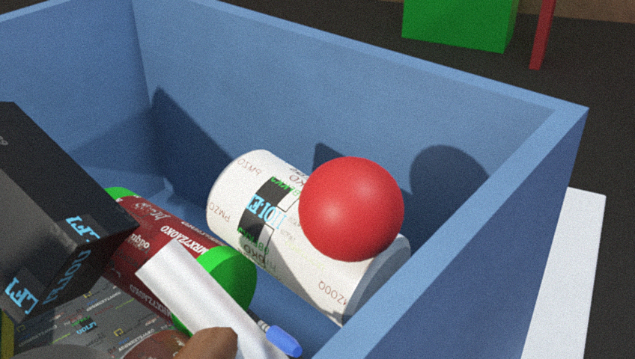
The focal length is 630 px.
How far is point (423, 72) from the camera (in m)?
0.388
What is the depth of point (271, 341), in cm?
31.5
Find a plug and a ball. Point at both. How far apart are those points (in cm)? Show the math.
Plug: pixel (281, 339), depth ≈ 30.8 cm
Ball: pixel (350, 209), depth ≈ 30.8 cm
Offset in the image plane ≈ 7.3 cm
Depth offset = 30.8 - 30.8 = 0.0 cm
Total distance = √(offset in the image plane² + depth offset²) = √(7.3² + 0.0²) = 7.3 cm
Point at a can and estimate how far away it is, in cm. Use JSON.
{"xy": [278, 241], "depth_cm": 37.2}
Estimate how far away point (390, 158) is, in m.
0.439
